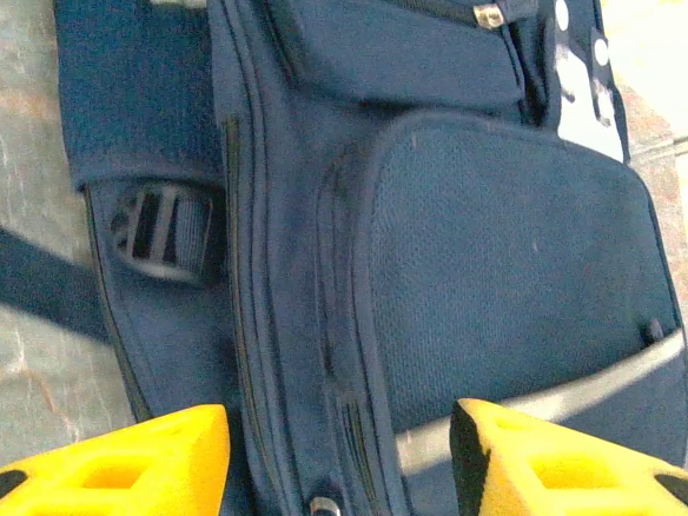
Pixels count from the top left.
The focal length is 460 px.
The camera sees the large navy-blue fabric backpack located at [491, 277] at a depth of 16.2 cm.
Subtracting the depth of pixel [530, 474] from that of pixel [311, 230] gives 7.7 cm.
Looking through the camera, pixel [289, 55] is about 14.6 cm away.
Looking at pixel [83, 210] and pixel [275, 96], what sits nearer the lens is pixel [275, 96].
Relative to the camera, pixel [183, 150] sits at a depth of 16.6 cm.
The camera's distance to pixel [161, 185] comes out to 16.2 cm.
Going straight from pixel [161, 185] to the large navy-blue fabric backpack located at [491, 277] covers 12.0 cm.
